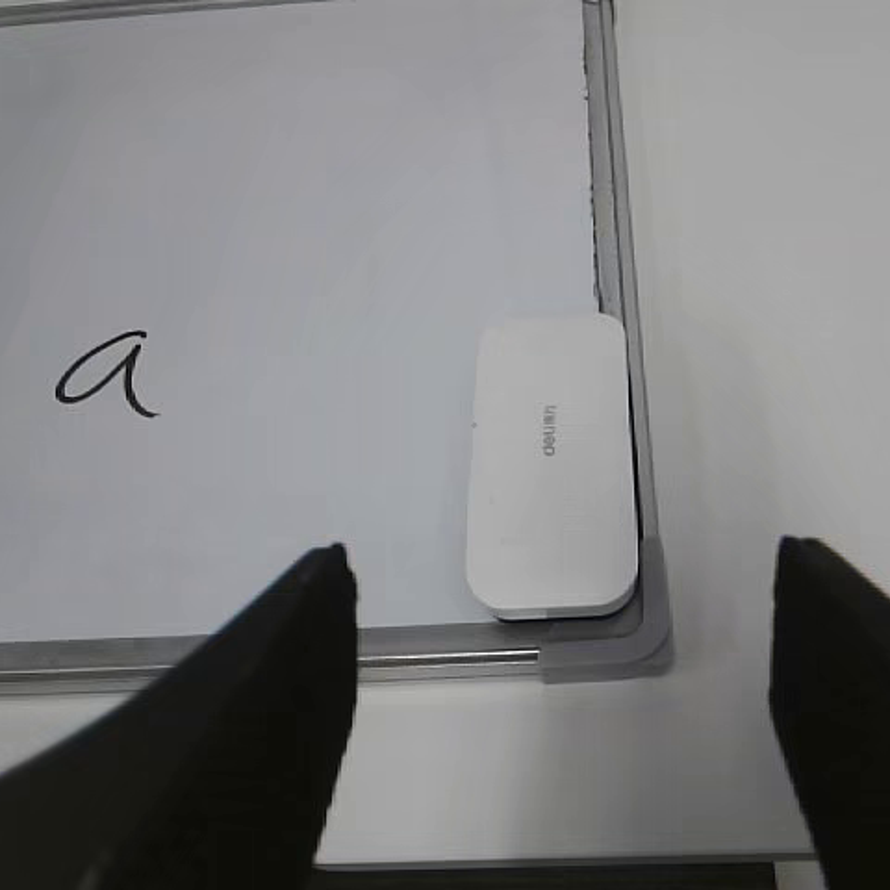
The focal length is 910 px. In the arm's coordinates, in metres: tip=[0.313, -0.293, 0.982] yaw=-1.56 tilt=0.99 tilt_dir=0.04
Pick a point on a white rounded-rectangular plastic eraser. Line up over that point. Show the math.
White rounded-rectangular plastic eraser: at (553, 518)
Spot straight below the gripper: (579, 835)
Offset right in the image ≈ -0.007 m
Offset up in the image ≈ 0.102 m
Image right, in the arm's axes = (cos(yaw), sin(yaw)) = (cos(-1.56), sin(-1.56)) = (0.011, -1.000)
Image up, in the arm's axes = (-sin(yaw), cos(yaw)) = (1.000, 0.011)
Move = offset right × image right + offset up × image up = -0.007 × (0.011, -1.000) + 0.102 × (1.000, 0.011) = (0.102, 0.008) m
New position = tip + move = (0.313, -0.293) + (0.102, 0.008) = (0.415, -0.285) m
Length of the move = √(0.102² + 0.008²) = 0.102 m
Lined up already (within 0.02 m)? 0.102 ≥ 0.02, so no
